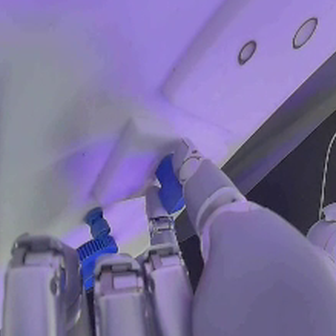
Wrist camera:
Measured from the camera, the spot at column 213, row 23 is 86 mm away.
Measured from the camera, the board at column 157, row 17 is 74 mm away.
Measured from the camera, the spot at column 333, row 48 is 157 mm away.
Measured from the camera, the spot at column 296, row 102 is 230 mm away.
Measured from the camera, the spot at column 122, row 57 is 78 mm away.
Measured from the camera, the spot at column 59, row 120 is 79 mm away.
